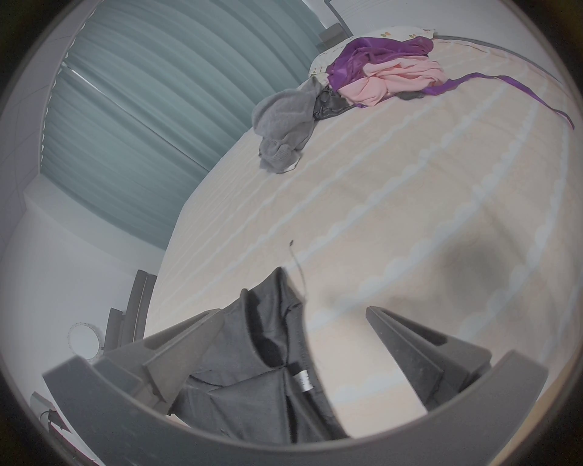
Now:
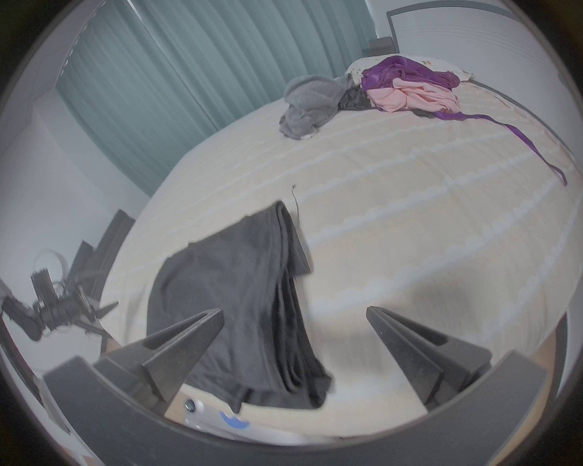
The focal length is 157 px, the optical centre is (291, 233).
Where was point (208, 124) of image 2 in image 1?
[196, 168]
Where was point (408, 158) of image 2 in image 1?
[418, 168]
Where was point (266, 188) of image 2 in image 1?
[263, 247]
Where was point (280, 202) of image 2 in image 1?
[280, 273]
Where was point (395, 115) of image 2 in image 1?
[380, 107]
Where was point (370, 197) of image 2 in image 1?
[387, 245]
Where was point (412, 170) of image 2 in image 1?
[428, 187]
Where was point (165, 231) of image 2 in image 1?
[181, 300]
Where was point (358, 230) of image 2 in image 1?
[380, 298]
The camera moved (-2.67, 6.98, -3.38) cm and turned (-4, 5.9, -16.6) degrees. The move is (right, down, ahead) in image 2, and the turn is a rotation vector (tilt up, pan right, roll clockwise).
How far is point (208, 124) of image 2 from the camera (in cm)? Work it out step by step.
Match in image 1: (196, 168)
Lens distortion: too large to triangulate
Depth by eye ~ 127.6 cm
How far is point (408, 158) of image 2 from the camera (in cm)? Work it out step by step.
Match in image 1: (418, 168)
Lens distortion: too large to triangulate
Depth by eye ~ 18.8 cm
